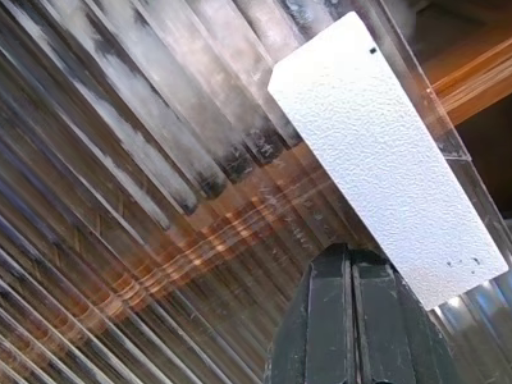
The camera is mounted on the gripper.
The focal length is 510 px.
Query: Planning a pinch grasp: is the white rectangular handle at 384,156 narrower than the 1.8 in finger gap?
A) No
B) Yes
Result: B
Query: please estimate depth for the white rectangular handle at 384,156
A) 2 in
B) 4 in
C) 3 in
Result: B
